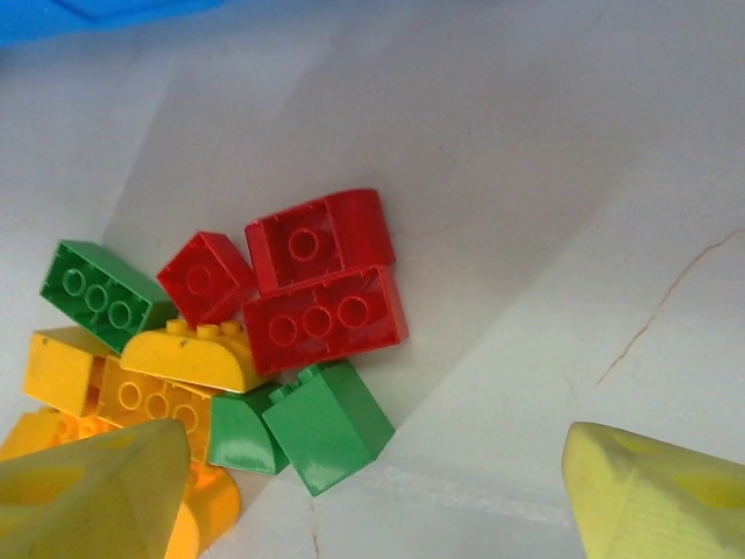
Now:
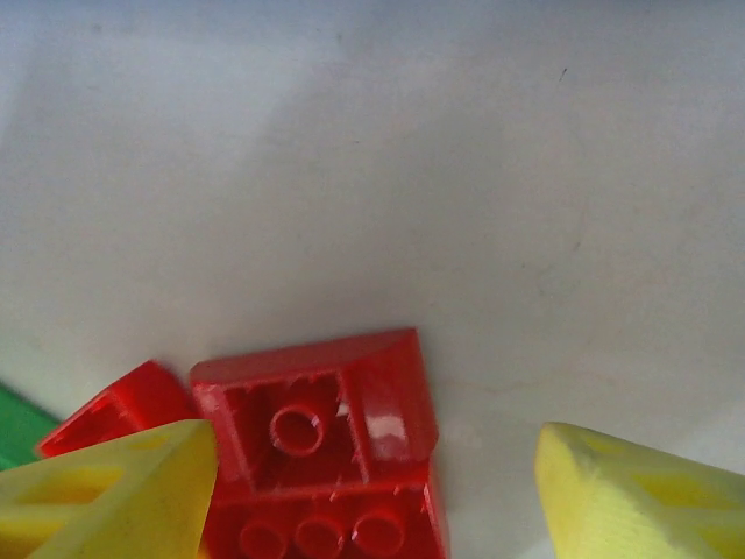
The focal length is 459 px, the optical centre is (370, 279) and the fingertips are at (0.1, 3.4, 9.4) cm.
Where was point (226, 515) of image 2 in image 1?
[261, 311]
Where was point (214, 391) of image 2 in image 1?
[256, 224]
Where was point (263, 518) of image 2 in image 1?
[283, 312]
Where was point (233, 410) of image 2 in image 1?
[267, 234]
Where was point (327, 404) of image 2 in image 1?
[321, 226]
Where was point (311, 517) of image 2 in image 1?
[312, 306]
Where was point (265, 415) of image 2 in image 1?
[286, 236]
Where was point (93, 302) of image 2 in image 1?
[191, 208]
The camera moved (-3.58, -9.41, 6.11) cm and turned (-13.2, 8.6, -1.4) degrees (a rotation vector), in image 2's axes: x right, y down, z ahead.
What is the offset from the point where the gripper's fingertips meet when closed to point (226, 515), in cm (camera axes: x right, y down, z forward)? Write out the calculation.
Match in image 1: (261, 311)
Lens distortion: small
Without the rotation = (261, 311) rotated by (13.2, -8.6, 1.4) degrees = (183, 200)
Disparity in y = 200 − 515 = -315 px
Pixels from centre = 200 − 279 = -79 px
Depth = (focal length × move down − pixels from centre × move ahead) / disparity = (459 × (-9.41) − (-79) × 6.11) / (-315) = (-4319.19 − (-482.69)) / (-315) = -3836.5 / (-315) = 12.2 cm
Right of the camera = (x − centre x) × depth / focal length = (226 − 370) × 12.2 / 459 = -3.8 cm
Down from the camera = (y − centre y) × depth / focal length = (515 − 279) × 12.2 / 459 = 6.3 cm
From the fingertips = (right, down, depth) − fingertips = (-3.8, 6.3, 12.2) − (0.1, 3.4, 9.4) = (-3.9, 2.9, 2.8) cm
Between the fingers? no
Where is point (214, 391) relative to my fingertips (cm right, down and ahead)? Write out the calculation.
Match in image 1: (256, 224)
Lens distortion: small
Without the rotation = (256, 224) rotated by (13.2, -8.6, 1.4) degrees = (173, 101)
Disparity in y = 101 − 391 = -290 px
Pixels from centre = 101 − 279 = -178 px
Depth = (focal length × move down − pixels from centre × move ahead) / disparity = (459 × (-9.41) − (-178) × 6.11) / (-290) = (-4319.19 − (-1087.58)) / (-290) = -3231.61 / (-290) = 11.1 cm
Right of the camera = (x − centre x) × depth / focal length = (214 − 370) × 11.1 / 459 = -3.8 cm
Down from the camera = (y − centre y) × depth / focal length = (391 − 279) × 11.1 / 459 = 2.7 cm
From the fingertips = (right, down, depth) − fingertips = (-3.8, 2.7, 11.1) − (0.1, 3.4, 9.4) = (-3.9, -0.7, 1.7) cm
Between the fingers? no
